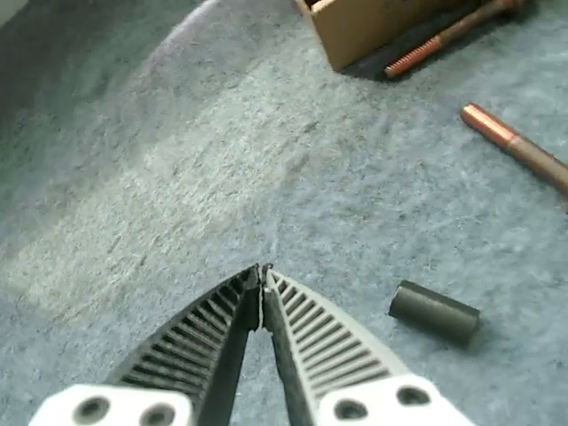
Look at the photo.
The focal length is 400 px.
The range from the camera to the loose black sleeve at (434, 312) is 170 millimetres.
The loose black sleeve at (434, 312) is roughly 16 millimetres across.
